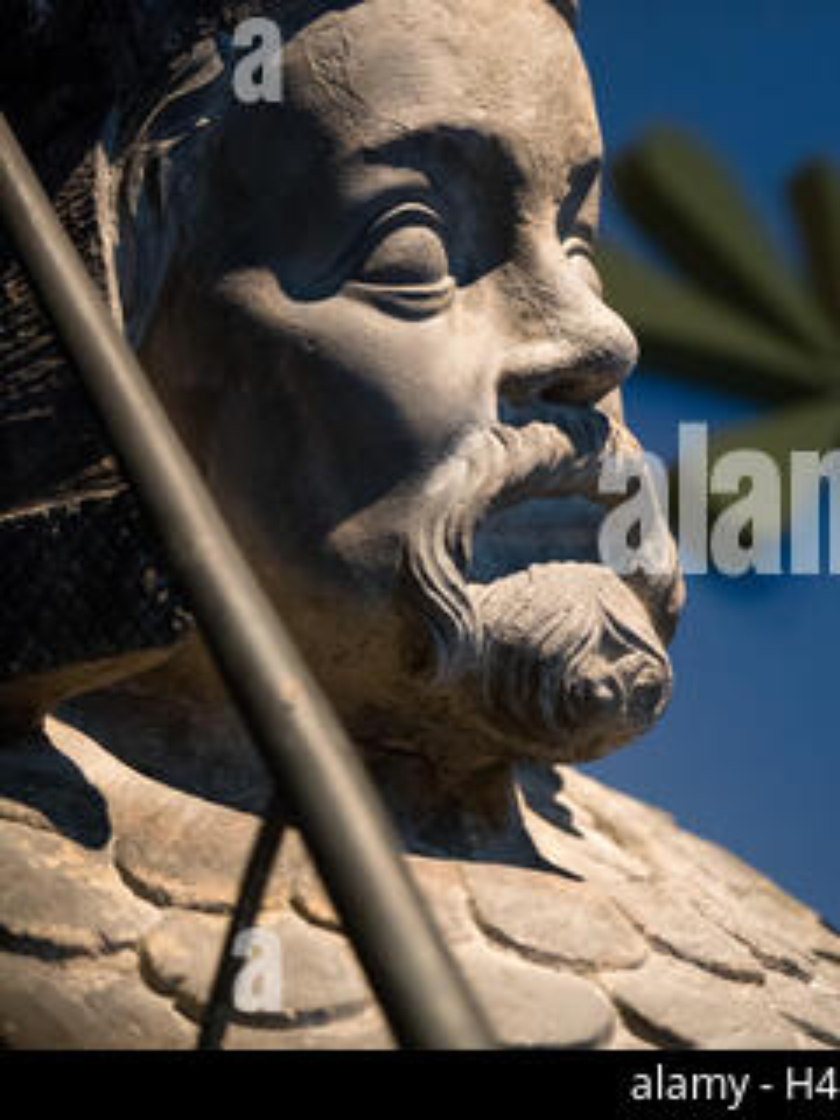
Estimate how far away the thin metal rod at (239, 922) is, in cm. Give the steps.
Edges: (280, 793), (204, 1051)
Actual span ≈ 8.1 cm
Span in the image = √((280 − 204)² + (1051 − 793)²) = 269 px
Focal length ≈ 7890 px
Distance = focal length × actual span ÷ span in the image = 7890 × 8.1 ÷ 269 = 237.6 cm
